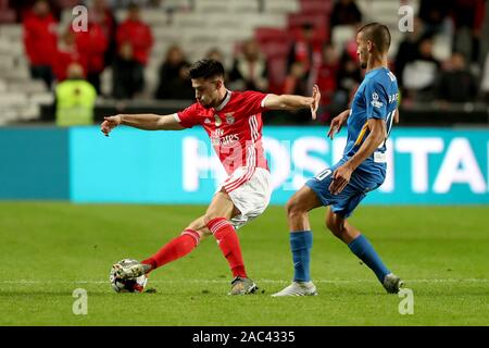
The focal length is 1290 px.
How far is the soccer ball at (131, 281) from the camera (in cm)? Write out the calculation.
Edges: (109, 277), (147, 277)
Physical span ~ 29.5 cm
Apparent span = 147 - 109 = 38 px
Depth = focal length * physical span / apparent span = 1290 * 29.5 / 38 = 1001.4 cm
